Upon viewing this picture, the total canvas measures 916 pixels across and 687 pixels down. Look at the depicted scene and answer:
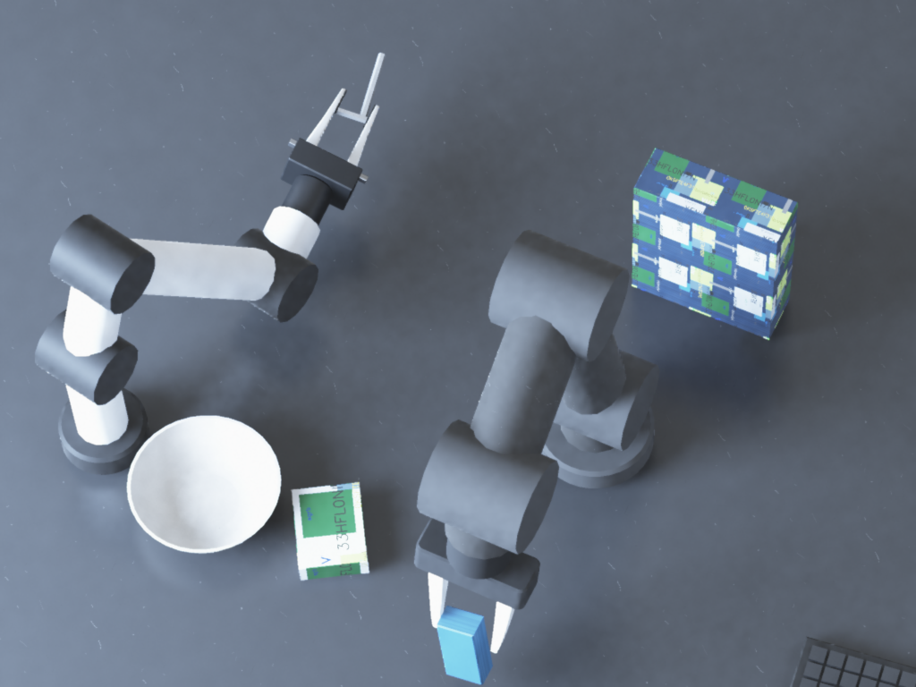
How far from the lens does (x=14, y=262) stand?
4121 millimetres

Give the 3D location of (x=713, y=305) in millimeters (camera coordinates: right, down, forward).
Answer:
(273, -41, 4036)

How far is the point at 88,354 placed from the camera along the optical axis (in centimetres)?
381.8

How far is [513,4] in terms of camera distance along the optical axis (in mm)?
4267

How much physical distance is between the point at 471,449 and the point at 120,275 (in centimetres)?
43.1

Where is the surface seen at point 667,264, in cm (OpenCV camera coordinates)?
(22.3, -8.4, 400.7)

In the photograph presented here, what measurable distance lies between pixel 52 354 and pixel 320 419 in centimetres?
32.9

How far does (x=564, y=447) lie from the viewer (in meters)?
3.949

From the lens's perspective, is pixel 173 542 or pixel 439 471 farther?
pixel 173 542

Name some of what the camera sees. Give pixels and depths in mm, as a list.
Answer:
- hex key (368, 94): 4110 mm
- block (464, 645): 3769 mm

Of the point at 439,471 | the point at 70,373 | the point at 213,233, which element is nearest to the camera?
the point at 439,471

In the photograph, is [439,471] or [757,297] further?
[757,297]

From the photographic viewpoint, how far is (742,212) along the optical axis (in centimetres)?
388.8

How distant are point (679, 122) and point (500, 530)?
2.654 feet

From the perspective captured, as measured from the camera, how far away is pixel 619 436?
3.858 meters

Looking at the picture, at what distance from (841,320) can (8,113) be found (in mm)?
957

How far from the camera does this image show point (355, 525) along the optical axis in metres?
3.921

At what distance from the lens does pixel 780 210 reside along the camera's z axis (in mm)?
3887
